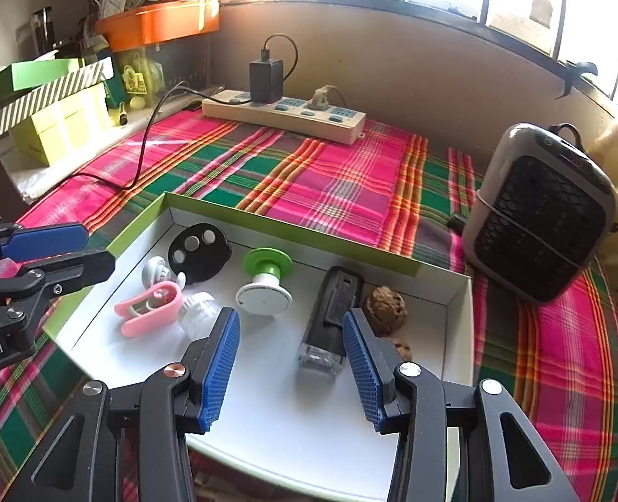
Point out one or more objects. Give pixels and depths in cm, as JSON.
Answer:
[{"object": "pink clip", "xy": [150, 307], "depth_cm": 15.9}, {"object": "tablecloth", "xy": [337, 174], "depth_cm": 30.2}, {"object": "white box", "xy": [273, 415], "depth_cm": 13.8}]

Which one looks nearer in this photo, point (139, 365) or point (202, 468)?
point (202, 468)

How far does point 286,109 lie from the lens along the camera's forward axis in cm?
36.7

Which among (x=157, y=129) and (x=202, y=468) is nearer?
(x=202, y=468)

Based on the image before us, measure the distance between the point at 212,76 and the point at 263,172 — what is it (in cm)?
43.6

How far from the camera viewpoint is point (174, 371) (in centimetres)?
7.3

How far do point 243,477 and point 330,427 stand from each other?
0.055 m

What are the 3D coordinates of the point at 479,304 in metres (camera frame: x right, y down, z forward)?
(0.139, 0.044, 0.200)

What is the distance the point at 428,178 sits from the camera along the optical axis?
1.057 ft

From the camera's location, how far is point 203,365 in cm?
7.8

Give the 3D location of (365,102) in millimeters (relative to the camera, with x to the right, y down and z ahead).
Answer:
(106, -266, 458)

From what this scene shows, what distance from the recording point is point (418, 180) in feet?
1.040

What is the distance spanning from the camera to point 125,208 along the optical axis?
9.54 inches

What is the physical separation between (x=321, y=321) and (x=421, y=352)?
0.239 feet

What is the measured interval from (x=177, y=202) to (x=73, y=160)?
29.6cm

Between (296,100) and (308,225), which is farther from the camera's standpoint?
(296,100)

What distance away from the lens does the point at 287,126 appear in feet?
1.215

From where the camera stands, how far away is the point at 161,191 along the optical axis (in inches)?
10.35
